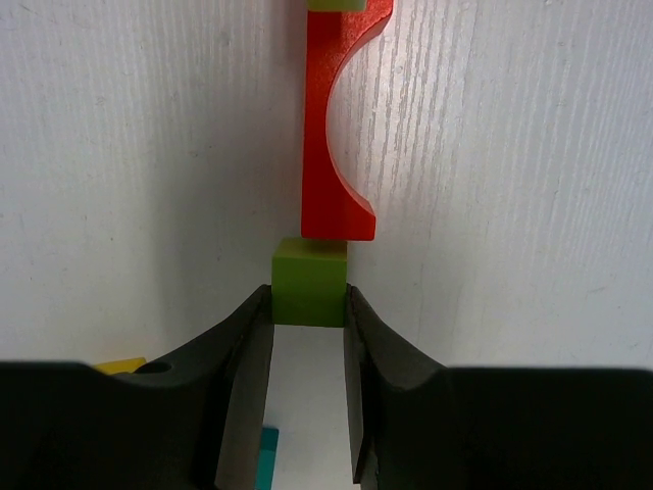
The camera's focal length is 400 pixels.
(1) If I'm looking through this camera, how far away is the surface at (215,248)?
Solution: 0.160 meters
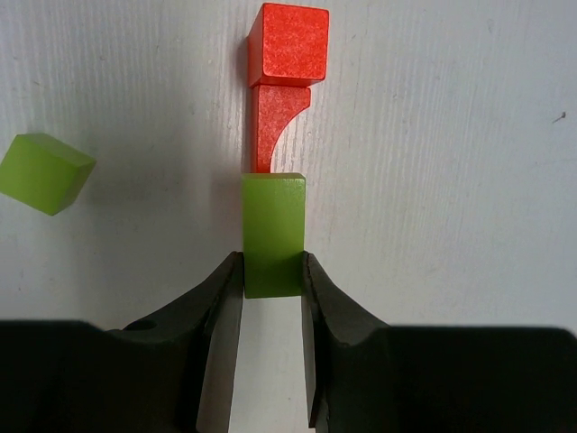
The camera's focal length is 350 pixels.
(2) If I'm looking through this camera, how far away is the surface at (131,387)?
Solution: 0.047 meters
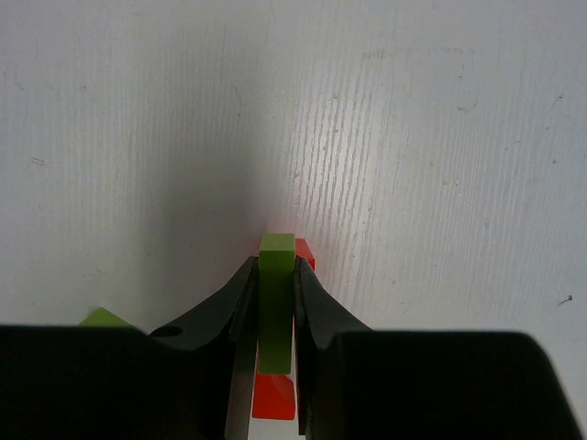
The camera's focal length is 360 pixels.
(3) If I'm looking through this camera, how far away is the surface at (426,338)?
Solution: 0.034 meters
